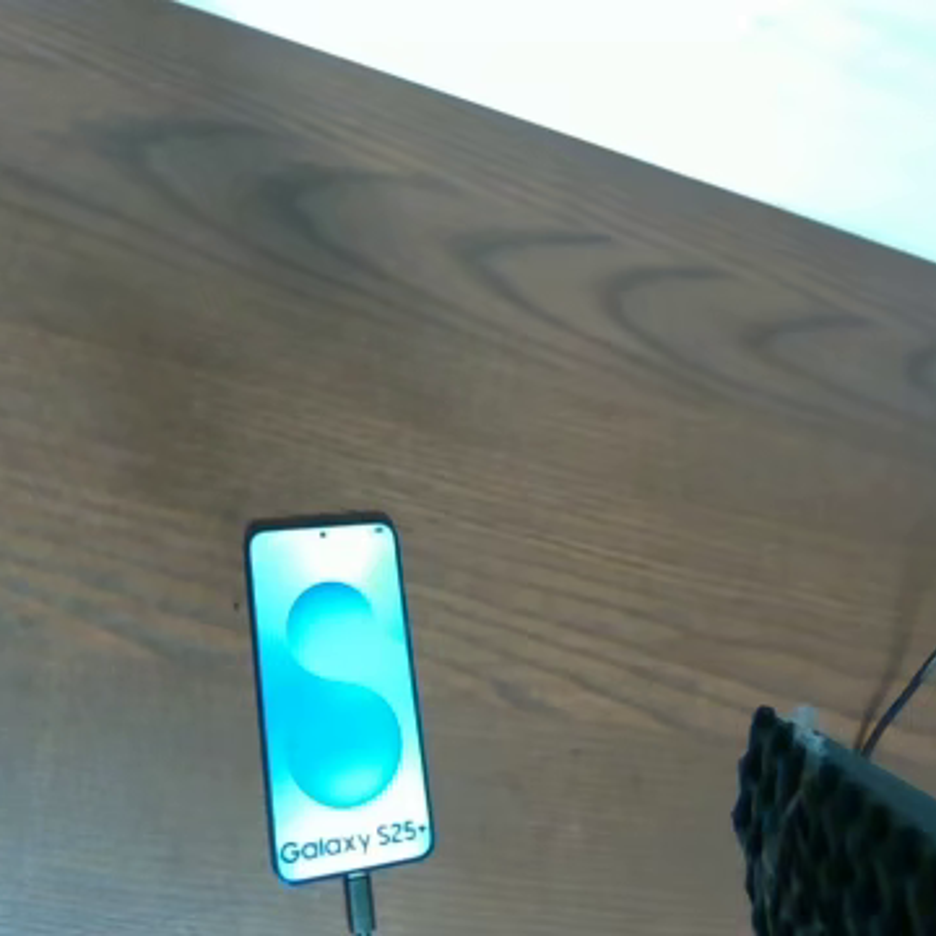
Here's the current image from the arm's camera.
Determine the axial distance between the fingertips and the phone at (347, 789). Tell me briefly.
Still 208 mm.
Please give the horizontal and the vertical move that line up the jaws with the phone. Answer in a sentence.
Move the gripper 10 mm to the left and 226 mm down.
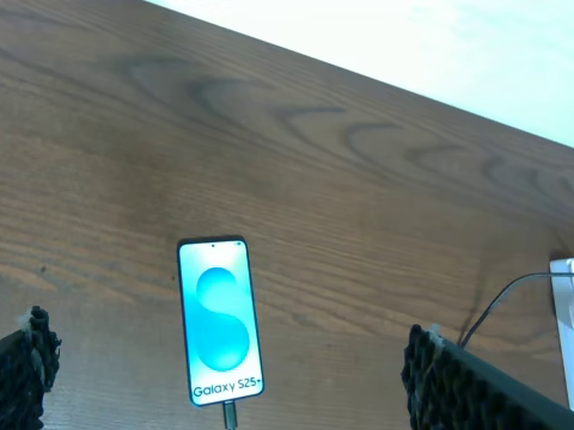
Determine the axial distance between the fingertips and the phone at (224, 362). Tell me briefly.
Still 208 mm.
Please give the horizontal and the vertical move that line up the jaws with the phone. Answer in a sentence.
Move the gripper 10 mm to the left and 226 mm down.
